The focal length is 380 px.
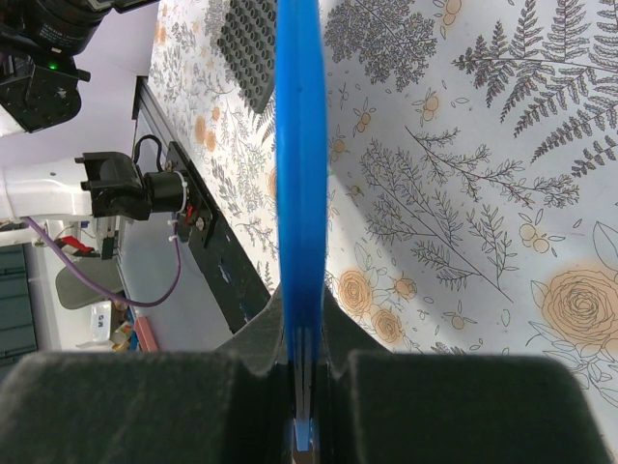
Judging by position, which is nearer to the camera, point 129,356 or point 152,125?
point 129,356

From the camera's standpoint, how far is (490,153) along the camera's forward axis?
0.229 meters

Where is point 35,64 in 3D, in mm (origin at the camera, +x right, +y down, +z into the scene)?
(-246, -154, 337)

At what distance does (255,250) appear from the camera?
1.499 ft

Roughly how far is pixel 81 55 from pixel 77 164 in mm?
296

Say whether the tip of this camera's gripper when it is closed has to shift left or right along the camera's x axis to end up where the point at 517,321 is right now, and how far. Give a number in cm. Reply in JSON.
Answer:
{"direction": "right", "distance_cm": 12.6}

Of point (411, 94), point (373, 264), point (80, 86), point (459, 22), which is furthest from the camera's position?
point (80, 86)

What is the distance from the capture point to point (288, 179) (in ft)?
0.211

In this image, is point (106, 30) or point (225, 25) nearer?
point (225, 25)

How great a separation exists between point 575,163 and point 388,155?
0.124 m

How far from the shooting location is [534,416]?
0.031 meters

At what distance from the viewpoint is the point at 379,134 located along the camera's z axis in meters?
0.293

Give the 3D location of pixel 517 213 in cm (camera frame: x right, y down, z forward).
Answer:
(12.1, -1.4, 22.0)

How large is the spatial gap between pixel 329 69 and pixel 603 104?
0.686 ft

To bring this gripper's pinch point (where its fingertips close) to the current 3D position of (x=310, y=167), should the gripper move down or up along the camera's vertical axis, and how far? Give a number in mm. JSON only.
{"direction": "up", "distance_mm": 31}

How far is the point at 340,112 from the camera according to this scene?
325mm

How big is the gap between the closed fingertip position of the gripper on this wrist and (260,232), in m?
0.300

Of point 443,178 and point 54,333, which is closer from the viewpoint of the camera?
point 443,178

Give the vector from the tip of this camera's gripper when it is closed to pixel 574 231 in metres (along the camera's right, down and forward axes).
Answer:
(0.141, -0.022, 0.049)

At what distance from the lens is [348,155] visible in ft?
1.057

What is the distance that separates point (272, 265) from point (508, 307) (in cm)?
25.8

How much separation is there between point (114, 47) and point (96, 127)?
0.168 m

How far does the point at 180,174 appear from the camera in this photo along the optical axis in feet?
1.895

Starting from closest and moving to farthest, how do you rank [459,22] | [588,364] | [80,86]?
1. [588,364]
2. [459,22]
3. [80,86]

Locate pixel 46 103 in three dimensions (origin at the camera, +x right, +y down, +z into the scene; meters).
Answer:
(-0.255, -0.128, 0.364)

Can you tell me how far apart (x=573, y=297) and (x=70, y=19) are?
0.425 meters

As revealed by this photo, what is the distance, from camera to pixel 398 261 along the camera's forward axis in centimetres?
29.1
